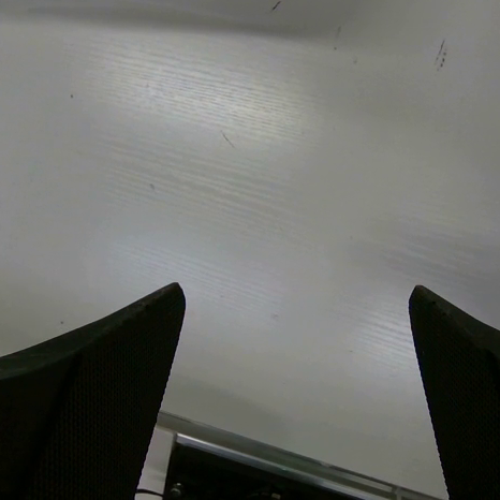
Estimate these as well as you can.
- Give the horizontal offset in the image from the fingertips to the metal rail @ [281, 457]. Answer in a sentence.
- I need to move sideways to line up with the metal rail @ [281, 457], and the move is 0.8 inches left.
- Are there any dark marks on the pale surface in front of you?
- Yes, a few.
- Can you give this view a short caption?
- Two dark gripper fingers reach over a pale, scuffed surface with nothing between them.
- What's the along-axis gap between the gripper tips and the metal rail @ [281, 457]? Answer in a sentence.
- The approach-axis offset between the TCP and the metal rail @ [281, 457] is 0.3 inches.
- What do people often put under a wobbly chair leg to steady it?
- A folded piece of paper or card.
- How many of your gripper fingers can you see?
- Two.
